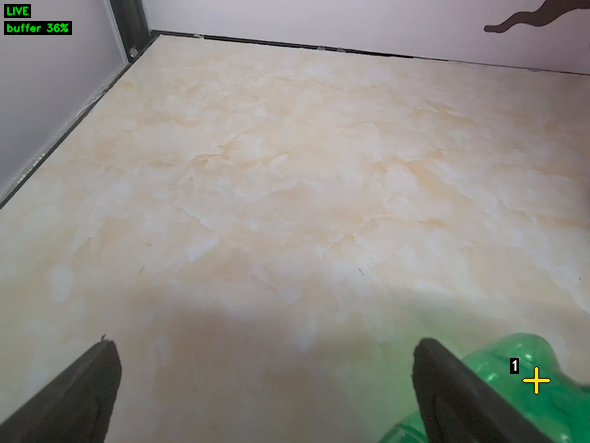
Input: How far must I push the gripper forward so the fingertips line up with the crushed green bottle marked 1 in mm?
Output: 12 mm.
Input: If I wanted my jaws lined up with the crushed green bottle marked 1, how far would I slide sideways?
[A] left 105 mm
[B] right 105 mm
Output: B
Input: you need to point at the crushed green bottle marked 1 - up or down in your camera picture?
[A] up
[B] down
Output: B
